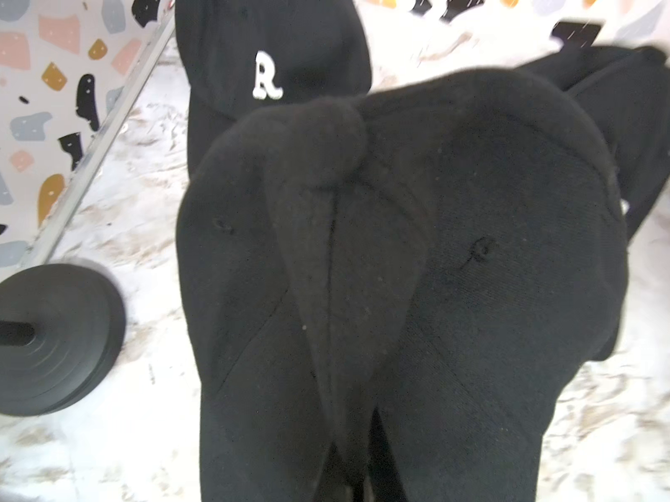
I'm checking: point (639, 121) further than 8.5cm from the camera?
Yes
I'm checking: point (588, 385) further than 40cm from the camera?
No
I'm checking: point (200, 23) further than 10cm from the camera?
Yes
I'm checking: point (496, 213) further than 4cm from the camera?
Yes
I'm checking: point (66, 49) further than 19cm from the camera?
Yes
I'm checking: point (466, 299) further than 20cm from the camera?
No
